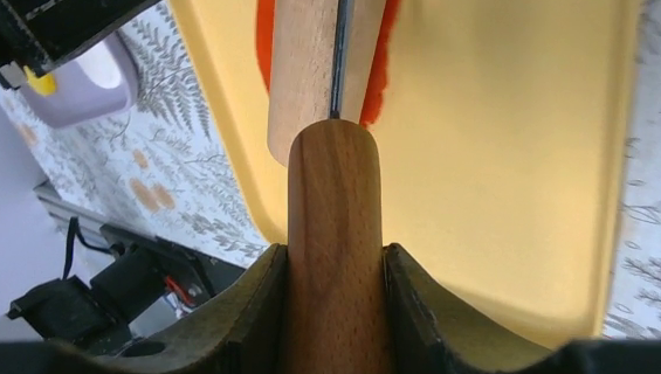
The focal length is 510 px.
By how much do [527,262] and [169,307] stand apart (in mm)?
517

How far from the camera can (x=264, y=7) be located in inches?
9.58

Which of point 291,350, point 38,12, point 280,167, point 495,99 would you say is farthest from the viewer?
point 280,167

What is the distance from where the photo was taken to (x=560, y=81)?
0.18 meters

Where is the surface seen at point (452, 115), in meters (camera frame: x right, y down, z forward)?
(0.051, -0.030, 0.213)

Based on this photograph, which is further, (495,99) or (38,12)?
(38,12)

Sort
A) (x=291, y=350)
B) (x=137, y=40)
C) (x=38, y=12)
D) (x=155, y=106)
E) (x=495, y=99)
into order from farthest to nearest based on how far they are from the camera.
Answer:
1. (x=155, y=106)
2. (x=137, y=40)
3. (x=38, y=12)
4. (x=495, y=99)
5. (x=291, y=350)

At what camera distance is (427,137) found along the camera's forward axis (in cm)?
22.7

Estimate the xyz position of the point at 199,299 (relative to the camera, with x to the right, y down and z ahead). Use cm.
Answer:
(-13.8, 11.9, 53.3)

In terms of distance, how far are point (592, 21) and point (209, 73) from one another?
20.8 centimetres

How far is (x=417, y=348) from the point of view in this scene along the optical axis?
7.3 centimetres

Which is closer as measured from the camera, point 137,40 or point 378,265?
point 378,265

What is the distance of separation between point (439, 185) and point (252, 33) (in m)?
0.12

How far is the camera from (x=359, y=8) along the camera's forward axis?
0.564 ft

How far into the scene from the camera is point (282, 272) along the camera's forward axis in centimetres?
11.9

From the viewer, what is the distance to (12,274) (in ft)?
2.43

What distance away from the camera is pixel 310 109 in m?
0.20

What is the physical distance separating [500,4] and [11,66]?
19.2 cm

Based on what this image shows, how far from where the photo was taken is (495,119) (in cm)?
20.2

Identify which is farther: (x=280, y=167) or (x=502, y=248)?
(x=280, y=167)

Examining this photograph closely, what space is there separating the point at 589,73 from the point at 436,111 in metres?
0.06

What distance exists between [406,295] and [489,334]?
24 millimetres

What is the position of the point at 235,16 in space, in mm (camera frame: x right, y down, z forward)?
(-49, -88, 264)
